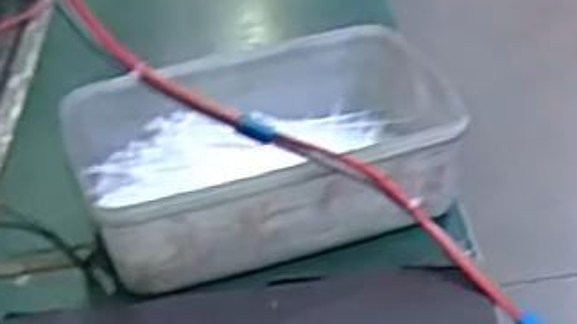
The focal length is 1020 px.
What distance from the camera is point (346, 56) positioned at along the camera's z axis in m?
0.69

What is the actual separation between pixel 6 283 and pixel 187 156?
13.7cm

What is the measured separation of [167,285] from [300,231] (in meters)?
0.08

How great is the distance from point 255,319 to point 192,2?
0.60 m

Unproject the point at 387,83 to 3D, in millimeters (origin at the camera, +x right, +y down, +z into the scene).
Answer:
(67, -53, 690)

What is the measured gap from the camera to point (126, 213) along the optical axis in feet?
1.77

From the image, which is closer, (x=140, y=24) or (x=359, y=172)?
(x=359, y=172)

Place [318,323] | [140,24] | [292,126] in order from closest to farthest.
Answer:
[318,323] → [292,126] → [140,24]

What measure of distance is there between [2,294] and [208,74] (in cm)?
18.9

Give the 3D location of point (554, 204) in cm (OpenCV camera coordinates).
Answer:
(53.2, 8.5, 201.5)

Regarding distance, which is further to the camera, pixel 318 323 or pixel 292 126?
pixel 292 126

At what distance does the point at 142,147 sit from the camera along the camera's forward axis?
0.67 m

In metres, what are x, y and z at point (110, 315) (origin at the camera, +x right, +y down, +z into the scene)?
(-0.097, 0.085, 0.568)

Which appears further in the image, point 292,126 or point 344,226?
point 292,126

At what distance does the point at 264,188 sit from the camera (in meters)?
0.55

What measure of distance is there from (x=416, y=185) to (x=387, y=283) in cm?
6.3

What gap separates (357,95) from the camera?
69.2cm

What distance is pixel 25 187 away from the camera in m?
0.69

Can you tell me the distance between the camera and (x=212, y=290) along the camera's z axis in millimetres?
579

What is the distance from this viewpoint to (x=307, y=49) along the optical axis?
0.69 meters

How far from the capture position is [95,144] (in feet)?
2.20

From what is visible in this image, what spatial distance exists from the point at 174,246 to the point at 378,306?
0.12m

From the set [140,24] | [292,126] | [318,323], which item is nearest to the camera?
[318,323]
